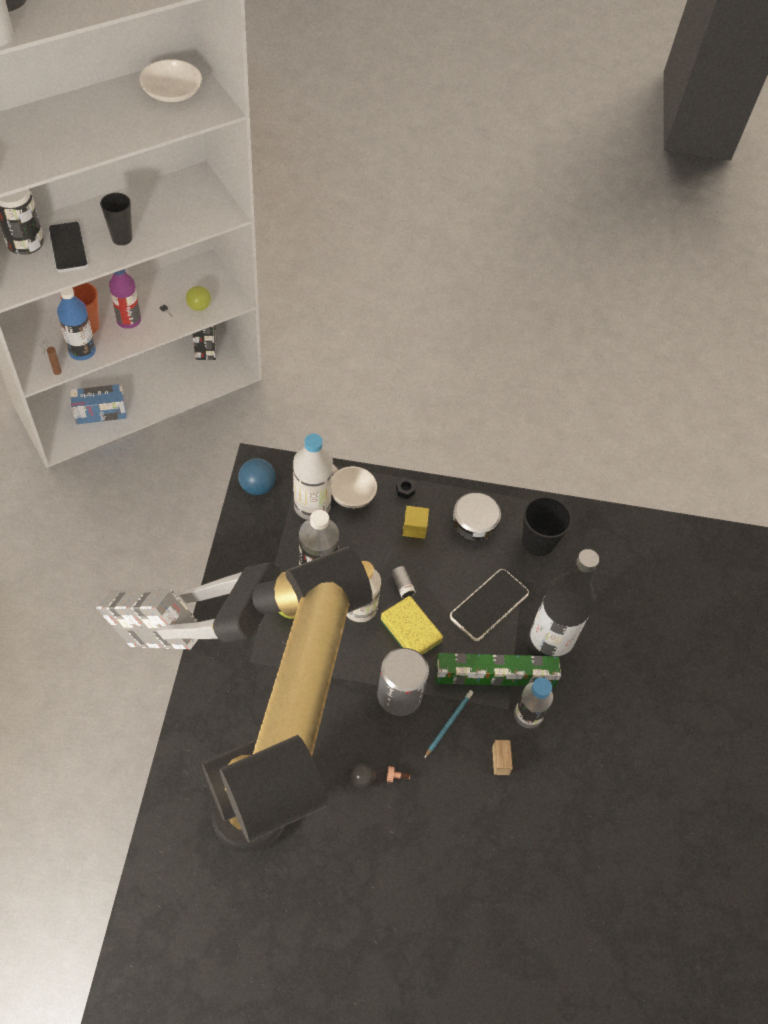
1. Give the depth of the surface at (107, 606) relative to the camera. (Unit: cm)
163 cm
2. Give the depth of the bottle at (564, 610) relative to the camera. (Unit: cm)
161 cm
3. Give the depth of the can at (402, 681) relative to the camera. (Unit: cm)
162 cm
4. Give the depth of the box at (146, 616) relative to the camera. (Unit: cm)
158 cm
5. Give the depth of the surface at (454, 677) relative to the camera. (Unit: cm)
172 cm
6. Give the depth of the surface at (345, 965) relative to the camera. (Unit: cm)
150 cm
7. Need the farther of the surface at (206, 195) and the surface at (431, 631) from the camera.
The surface at (206, 195)
